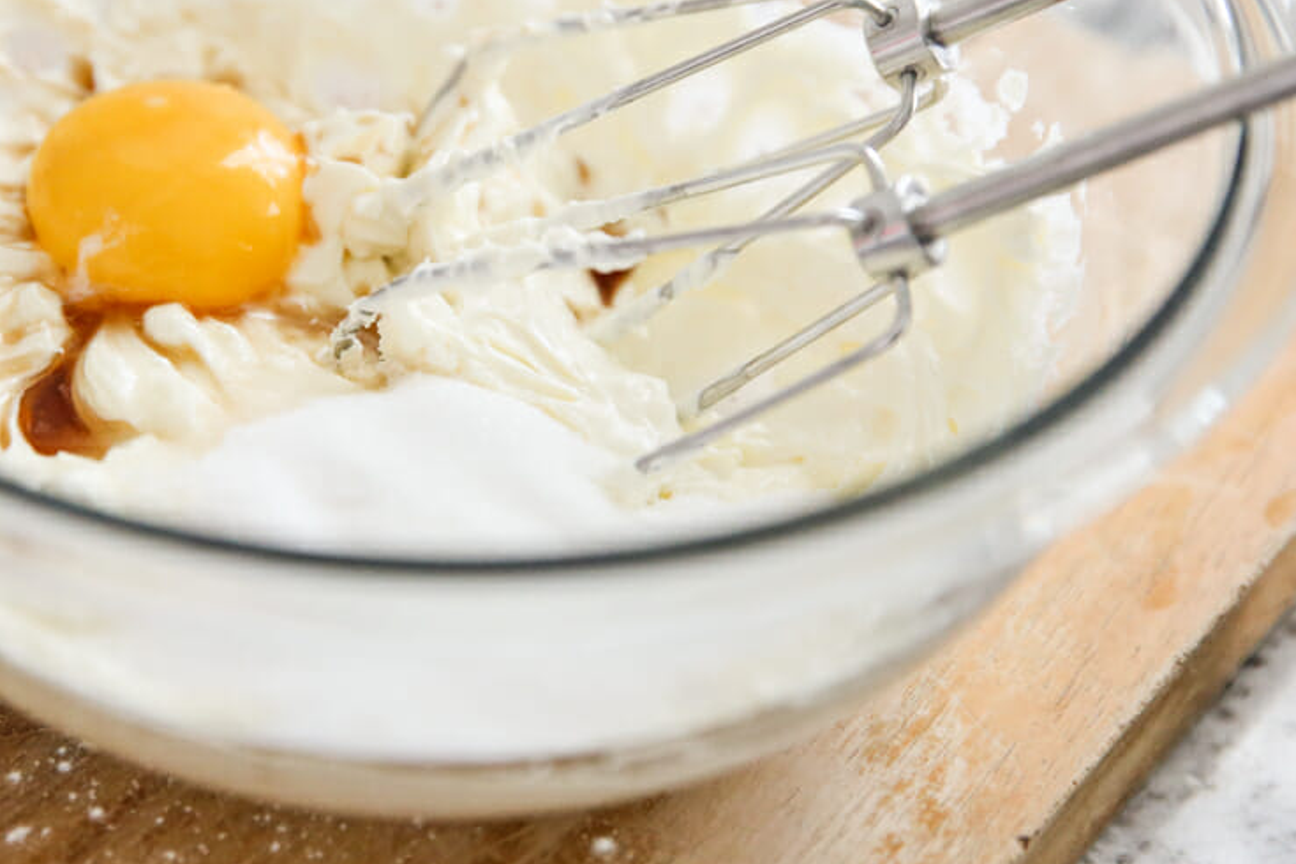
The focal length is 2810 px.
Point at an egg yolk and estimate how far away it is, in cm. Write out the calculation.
Location: (168, 194)
Endpoints: (29, 186), (300, 205)
Size in the image = √((300 - 29)² + (205 - 186)²) = 272 px
Actual size ≈ 3.9 cm
Depth = focal length · actual size / size in the image = 2810 · 3.9 / 272 = 40.3 cm
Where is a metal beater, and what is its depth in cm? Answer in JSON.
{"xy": [833, 152], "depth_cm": 36.9}
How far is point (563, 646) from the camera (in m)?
0.30
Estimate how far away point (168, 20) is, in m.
0.44
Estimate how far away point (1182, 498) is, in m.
0.41
